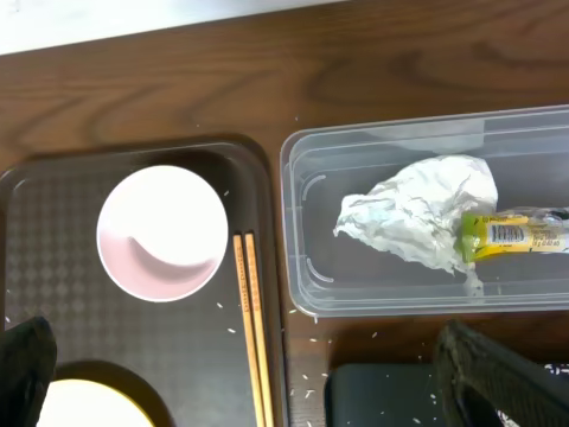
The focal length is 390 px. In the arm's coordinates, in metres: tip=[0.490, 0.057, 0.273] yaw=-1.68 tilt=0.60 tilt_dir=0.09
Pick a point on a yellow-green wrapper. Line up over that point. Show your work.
Yellow-green wrapper: at (534, 231)
Spot straight below the gripper: (279, 294)
Gap right in the picture ≈ 0.207 m
Gap up in the picture ≈ 0.054 m
Picture right, in the arm's axes = (cos(yaw), sin(yaw)) = (cos(-1.68), sin(-1.68)) = (-0.109, -0.994)
Picture up, in the arm's axes = (-sin(yaw), cos(yaw)) = (0.994, -0.109)
Move = gap right × picture right + gap up × picture up = 0.207 × (-0.109, -0.994) + 0.054 × (0.994, -0.109) = (0.031, -0.212) m
Target = tip + move = (0.490, 0.057) + (0.031, -0.212) = (0.521, -0.155) m
Length of the move = √(0.031² + (-0.212)²) = 0.214 m
Already lined up (within 0.02 m)? 0.214 ≥ 0.02, so no
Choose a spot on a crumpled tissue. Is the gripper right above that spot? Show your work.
Crumpled tissue: at (415, 214)
Spot straight below the gripper: (279, 294)
Gap right in the picture ≈ 0.120 m
Gap up in the picture ≈ 0.071 m
Picture right, in the arm's axes = (cos(yaw), sin(yaw)) = (cos(-1.68), sin(-1.68)) = (-0.109, -0.994)
Picture up, in the arm's axes = (-sin(yaw), cos(yaw)) = (0.994, -0.109)
Move = gap right × picture right + gap up × picture up = 0.120 × (-0.109, -0.994) + 0.071 × (0.994, -0.109) = (0.057, -0.127) m
Target = tip + move = (0.490, 0.057) + (0.057, -0.127) = (0.547, -0.070) m
Length of the move = √(0.057² + (-0.127)²) = 0.139 m
Lined up (within 0.02 m)? 0.139 ≥ 0.02, so no
